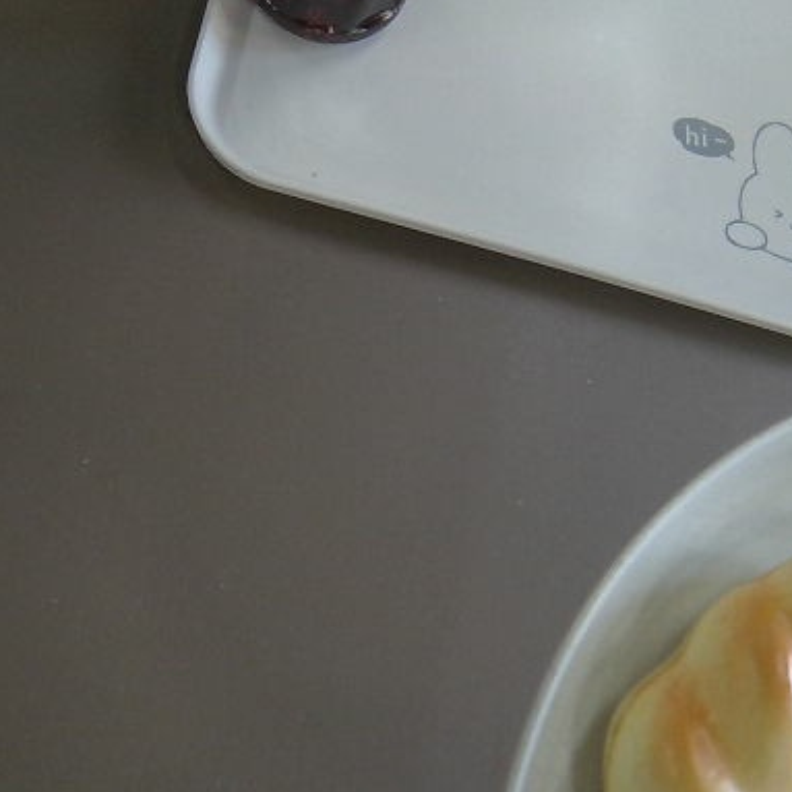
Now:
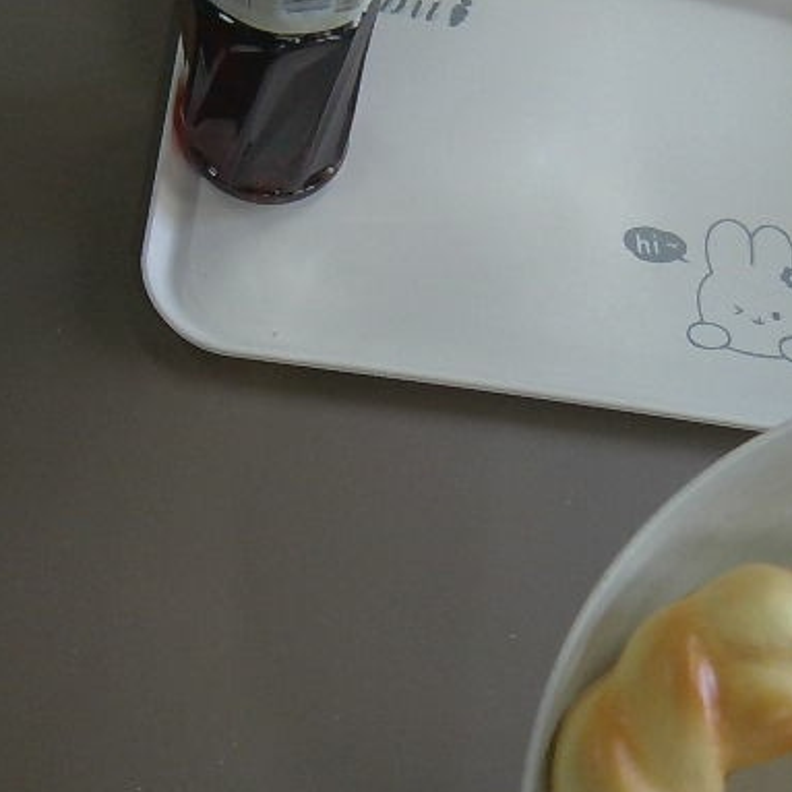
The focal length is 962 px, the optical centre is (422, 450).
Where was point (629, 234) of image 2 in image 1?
[679, 124]
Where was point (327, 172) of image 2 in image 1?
[384, 16]
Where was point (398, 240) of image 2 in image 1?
[447, 97]
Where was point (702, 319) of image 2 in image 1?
[741, 218]
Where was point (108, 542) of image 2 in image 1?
[129, 358]
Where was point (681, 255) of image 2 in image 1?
[728, 152]
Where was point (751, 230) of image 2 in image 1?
out of view
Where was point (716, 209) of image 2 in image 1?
[768, 112]
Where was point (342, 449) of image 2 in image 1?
[371, 298]
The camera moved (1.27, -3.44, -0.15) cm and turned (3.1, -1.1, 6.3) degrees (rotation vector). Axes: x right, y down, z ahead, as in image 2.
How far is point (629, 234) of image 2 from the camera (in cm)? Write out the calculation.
Same point in image 1: (679, 124)
Lens distortion: small
Without the rotation = (679, 124) rotated by (-3.1, 1.1, -6.3) degrees = (660, 153)
Disparity in y = 153 − 234 = -81 px
Pixels from centre = 153 − 450 = -297 px
Depth = (focal length × move down − pixels from centre × move ahead) ÷ disparity = (962 × (-3.44) − (-297) × (-0.15)) ÷ (-81) = (-3309.28 − 44.55) ÷ (-81) = -3353.83 ÷ (-81) = 41.4 cm
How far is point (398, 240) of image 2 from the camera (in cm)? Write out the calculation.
Same point in image 1: (447, 97)
Lens distortion: small
Without the rotation = (447, 97) rotated by (-3.1, 1.1, -6.3) degrees = (429, 153)
Disparity in y = 153 − 240 = -87 px
Pixels from centre = 153 − 450 = -297 px
Depth = (focal length × move down − pixels from centre × move ahead) ÷ disparity = (962 × (-3.44) − (-297) × (-0.15)) ÷ (-87) = (-3309.28 − 44.55) ÷ (-87) = -3353.83 ÷ (-87) = 38.5 cm
